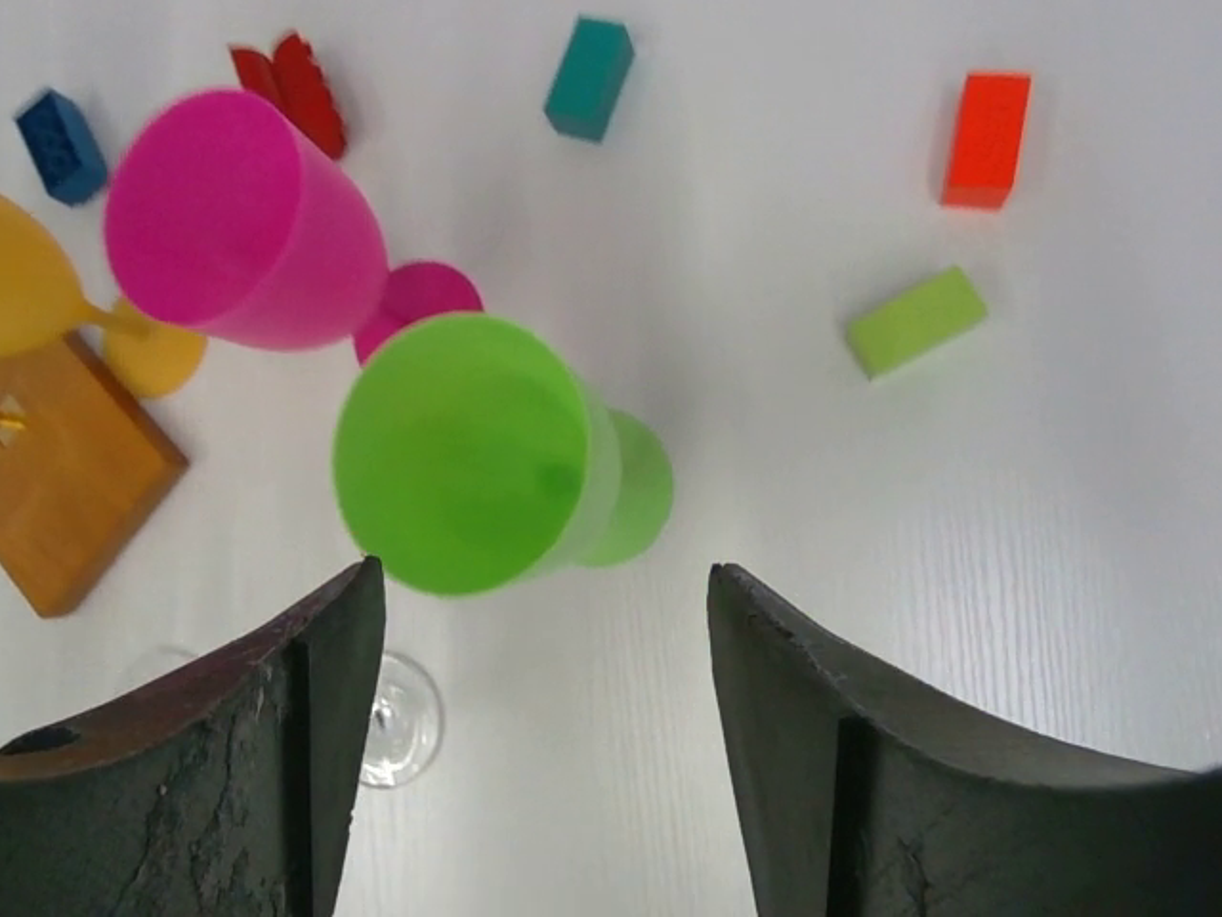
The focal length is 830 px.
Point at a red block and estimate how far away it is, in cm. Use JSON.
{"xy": [984, 161], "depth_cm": 34.3}
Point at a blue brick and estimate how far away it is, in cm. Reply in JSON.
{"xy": [50, 123], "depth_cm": 49.5}
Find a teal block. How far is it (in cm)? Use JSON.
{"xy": [596, 65], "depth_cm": 39.6}
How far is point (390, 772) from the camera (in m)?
0.414
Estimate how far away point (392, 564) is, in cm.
24.6
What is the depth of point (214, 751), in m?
0.075
